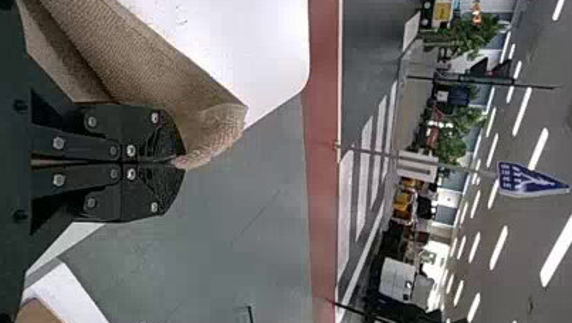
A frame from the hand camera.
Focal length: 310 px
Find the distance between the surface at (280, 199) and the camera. Roughly 242cm.
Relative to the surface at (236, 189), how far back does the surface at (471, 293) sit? Roughly 688cm.
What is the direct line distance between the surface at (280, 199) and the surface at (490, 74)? Roughly 521cm.
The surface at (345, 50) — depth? Roughly 316cm.
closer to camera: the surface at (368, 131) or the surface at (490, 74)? The surface at (368, 131).
